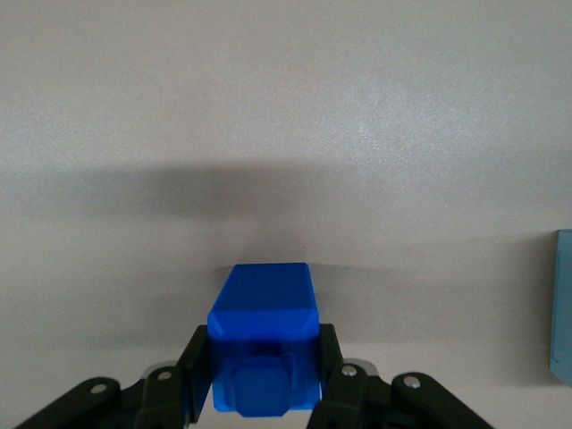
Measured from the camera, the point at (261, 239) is eight inches away.
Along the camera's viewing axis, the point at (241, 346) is five inches out.
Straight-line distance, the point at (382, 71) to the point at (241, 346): six inches.
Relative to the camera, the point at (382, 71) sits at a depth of seven inches.
